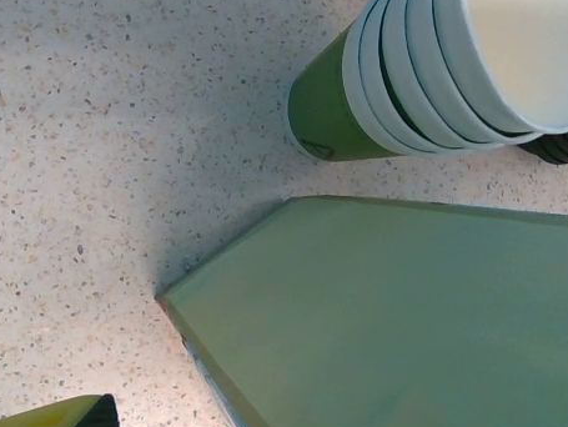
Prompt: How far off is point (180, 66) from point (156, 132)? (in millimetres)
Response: 45

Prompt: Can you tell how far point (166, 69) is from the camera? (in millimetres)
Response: 300

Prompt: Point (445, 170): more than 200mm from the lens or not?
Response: Yep.

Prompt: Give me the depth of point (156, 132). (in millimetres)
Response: 296

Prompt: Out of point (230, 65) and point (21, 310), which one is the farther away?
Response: point (230, 65)

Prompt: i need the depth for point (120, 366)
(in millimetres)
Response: 280

